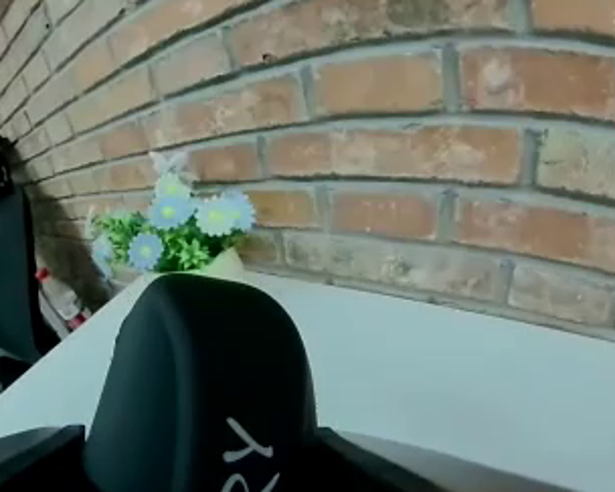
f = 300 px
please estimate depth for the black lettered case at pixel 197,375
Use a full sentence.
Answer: Relative to the camera, the black lettered case at pixel 197,375 sits at a depth of 0.083 m.
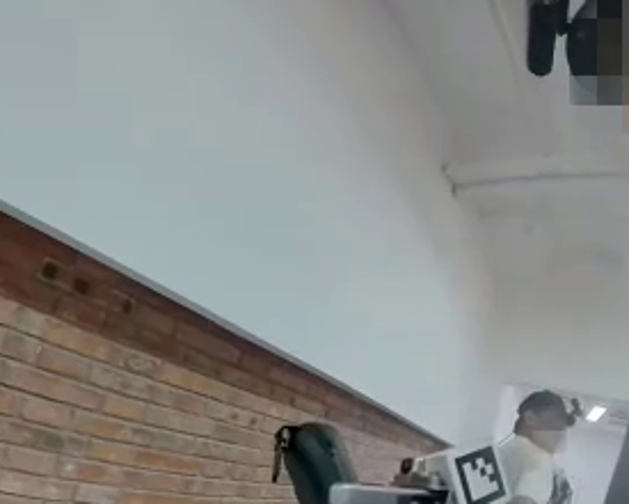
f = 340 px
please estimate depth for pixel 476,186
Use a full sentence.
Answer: Relative to the camera, pixel 476,186 sits at a depth of 2.146 m.
